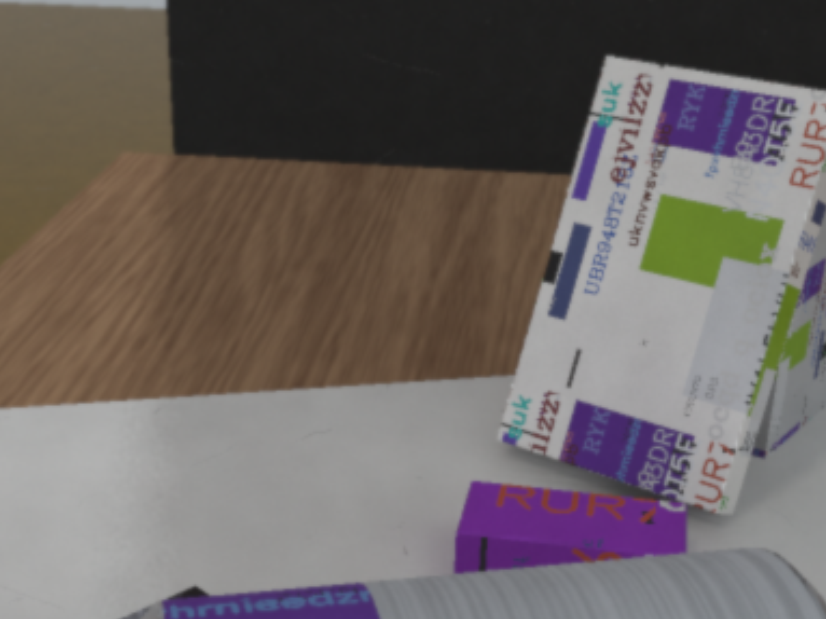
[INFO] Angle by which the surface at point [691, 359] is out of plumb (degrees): 25
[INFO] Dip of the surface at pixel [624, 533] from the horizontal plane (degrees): 0
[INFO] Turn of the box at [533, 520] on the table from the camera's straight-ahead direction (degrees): 81
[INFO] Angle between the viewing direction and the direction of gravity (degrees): 69
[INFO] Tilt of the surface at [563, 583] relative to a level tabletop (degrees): 8
